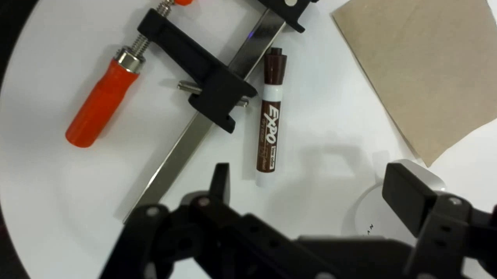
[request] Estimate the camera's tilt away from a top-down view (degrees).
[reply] 20
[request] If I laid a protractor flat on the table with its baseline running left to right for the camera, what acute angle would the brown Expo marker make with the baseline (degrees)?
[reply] 86
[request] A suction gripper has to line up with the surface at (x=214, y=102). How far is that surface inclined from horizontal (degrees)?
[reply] 6
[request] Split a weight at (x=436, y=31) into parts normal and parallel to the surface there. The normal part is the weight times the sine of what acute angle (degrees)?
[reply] 89
